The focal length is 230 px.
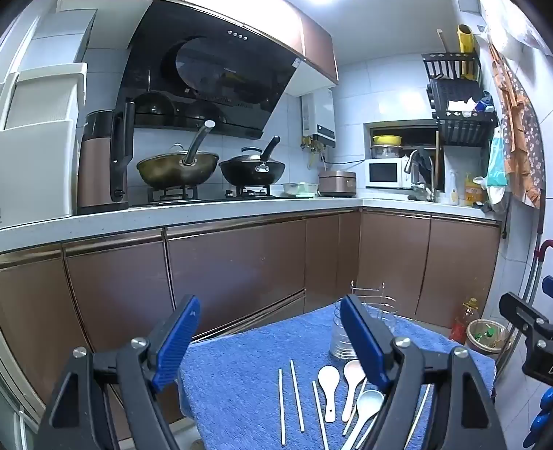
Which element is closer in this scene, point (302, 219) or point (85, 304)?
point (85, 304)

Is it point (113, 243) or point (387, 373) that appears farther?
point (113, 243)

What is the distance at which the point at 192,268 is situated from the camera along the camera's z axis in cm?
54.0

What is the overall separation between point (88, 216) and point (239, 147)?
1.051 metres

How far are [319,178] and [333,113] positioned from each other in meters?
0.623

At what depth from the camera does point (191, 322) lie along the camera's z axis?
0.102 meters

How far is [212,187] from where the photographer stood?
1194mm

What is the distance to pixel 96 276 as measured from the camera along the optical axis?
1.161 ft

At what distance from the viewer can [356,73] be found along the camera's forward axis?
1655mm

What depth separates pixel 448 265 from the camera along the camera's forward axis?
36.93 inches

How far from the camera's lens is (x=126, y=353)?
6.1 cm

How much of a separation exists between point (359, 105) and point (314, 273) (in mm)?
1594

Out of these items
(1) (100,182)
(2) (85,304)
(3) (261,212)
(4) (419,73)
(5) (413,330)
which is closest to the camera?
(2) (85,304)

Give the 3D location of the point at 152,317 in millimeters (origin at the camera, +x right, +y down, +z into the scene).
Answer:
(-306, 227, 456)

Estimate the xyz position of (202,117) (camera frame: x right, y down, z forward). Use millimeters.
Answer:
(-381, -562, 1025)

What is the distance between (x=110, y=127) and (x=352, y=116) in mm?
1902

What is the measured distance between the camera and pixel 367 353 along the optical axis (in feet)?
0.258

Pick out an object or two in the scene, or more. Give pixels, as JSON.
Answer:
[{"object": "holder", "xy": [341, 336]}]
